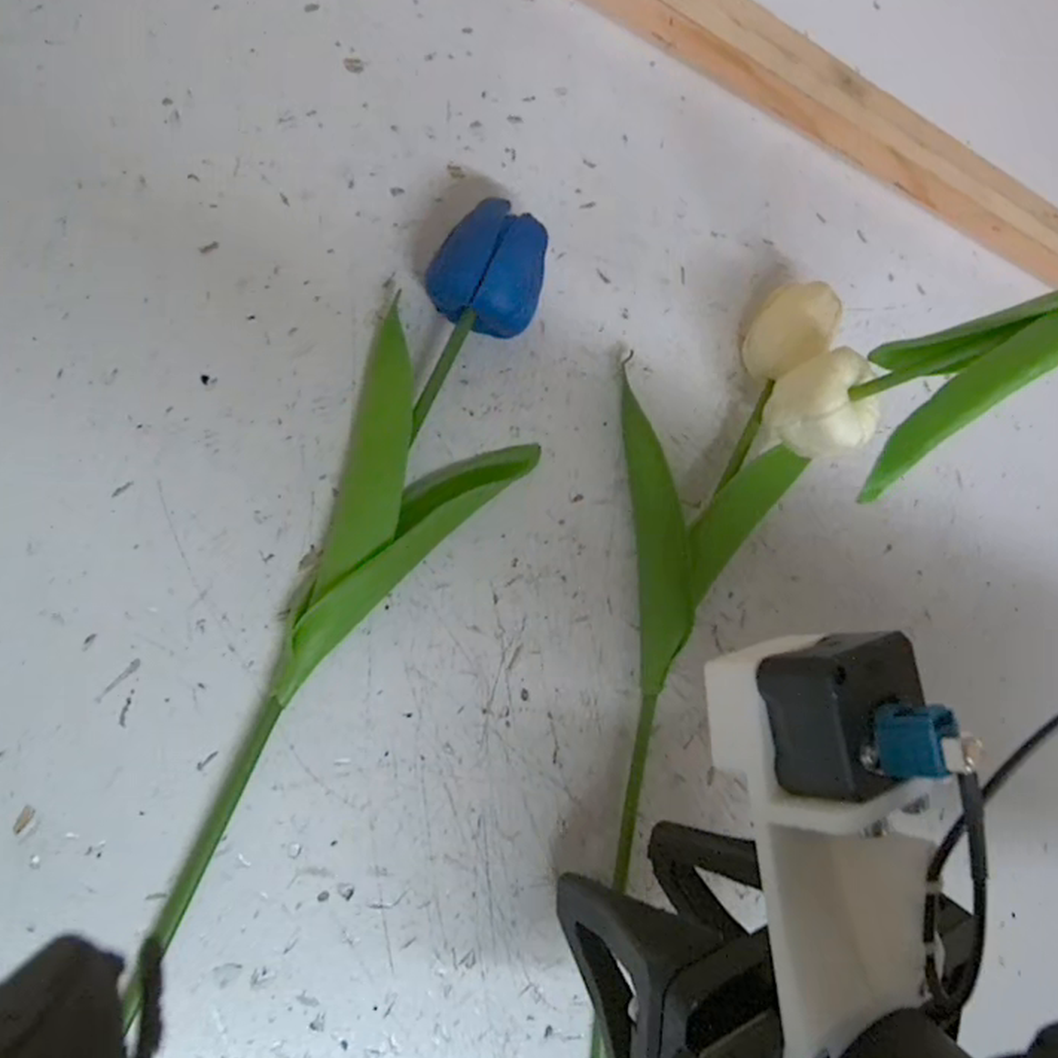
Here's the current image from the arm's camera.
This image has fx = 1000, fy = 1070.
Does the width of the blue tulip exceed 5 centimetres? no
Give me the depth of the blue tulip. 32.0 centimetres
